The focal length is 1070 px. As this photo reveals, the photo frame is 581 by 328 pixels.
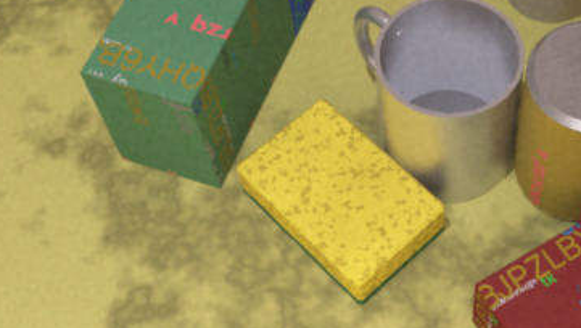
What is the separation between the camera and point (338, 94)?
697mm

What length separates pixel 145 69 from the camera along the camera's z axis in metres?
0.60

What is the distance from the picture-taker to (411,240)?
0.61 metres

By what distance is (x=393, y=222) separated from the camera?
2.011ft

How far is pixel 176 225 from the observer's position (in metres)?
0.66

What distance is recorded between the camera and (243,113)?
0.67 metres

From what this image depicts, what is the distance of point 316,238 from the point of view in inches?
24.17
